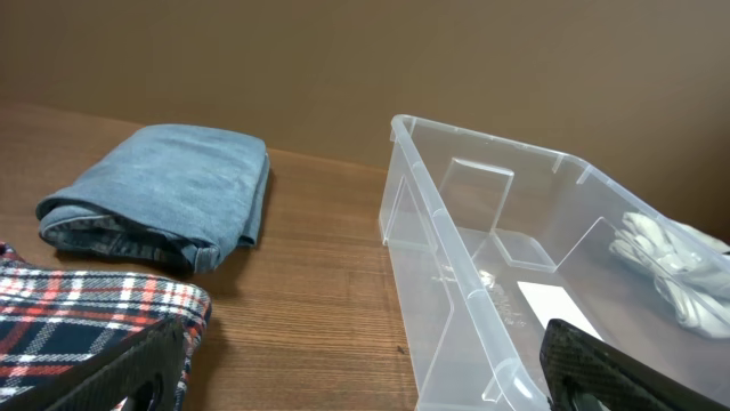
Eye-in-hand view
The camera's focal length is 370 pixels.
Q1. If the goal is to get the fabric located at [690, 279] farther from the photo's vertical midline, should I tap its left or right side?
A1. left

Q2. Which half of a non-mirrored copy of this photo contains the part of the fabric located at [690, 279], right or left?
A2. right

